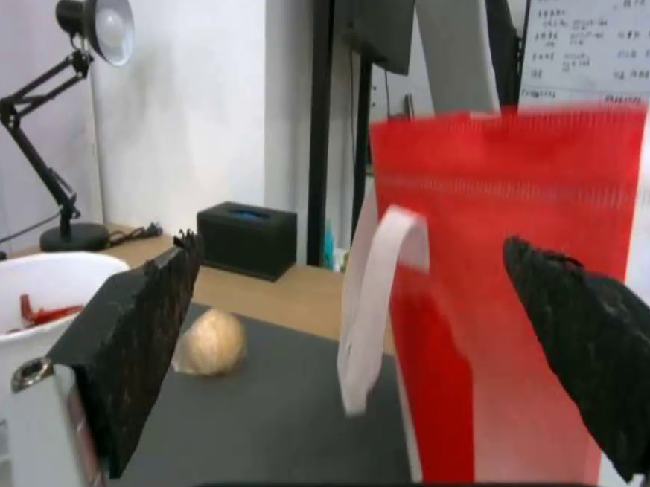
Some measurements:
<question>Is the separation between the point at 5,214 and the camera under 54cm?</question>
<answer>no</answer>
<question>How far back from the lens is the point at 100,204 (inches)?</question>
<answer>40.6in.</answer>
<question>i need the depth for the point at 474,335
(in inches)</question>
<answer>7.2in from the camera.</answer>
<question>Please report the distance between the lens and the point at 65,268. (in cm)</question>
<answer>55.8cm or so.</answer>
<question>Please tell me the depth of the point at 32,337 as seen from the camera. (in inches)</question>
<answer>15.0in, roughly.</answer>
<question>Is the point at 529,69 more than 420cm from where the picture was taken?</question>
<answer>no</answer>
